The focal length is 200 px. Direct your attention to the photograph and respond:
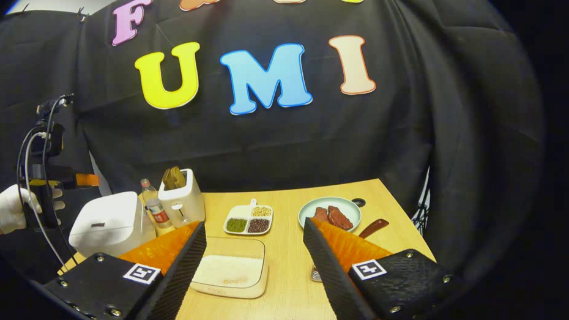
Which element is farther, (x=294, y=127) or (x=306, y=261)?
(x=294, y=127)

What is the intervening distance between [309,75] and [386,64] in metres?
0.384

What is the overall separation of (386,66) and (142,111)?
3.822 ft

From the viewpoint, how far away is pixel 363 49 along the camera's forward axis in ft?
2.277

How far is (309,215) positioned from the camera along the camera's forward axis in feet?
2.043

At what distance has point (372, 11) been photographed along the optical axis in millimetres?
622

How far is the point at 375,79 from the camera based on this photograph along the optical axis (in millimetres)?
740

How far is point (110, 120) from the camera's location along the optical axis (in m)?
0.670

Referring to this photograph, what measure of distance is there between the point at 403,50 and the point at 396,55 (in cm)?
6.3

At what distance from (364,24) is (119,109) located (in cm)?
127.1

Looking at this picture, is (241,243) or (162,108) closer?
(241,243)

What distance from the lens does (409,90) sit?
0.748 meters

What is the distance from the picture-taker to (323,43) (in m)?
0.688

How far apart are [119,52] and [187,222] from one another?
95.3cm

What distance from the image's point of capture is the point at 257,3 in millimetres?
599

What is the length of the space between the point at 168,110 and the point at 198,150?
0.835 feet

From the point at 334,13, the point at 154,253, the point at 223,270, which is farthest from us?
the point at 334,13

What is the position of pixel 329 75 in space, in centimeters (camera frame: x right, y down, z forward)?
(19.9, -38.7, 73.8)

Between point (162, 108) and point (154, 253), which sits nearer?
point (154, 253)

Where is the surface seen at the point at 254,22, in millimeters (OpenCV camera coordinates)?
(-98, -653, 635)

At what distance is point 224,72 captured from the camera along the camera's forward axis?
710 millimetres

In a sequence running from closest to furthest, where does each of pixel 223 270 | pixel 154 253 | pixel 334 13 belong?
pixel 154 253, pixel 223 270, pixel 334 13

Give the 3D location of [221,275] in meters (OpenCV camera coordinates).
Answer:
(-0.142, 0.337, 0.403)
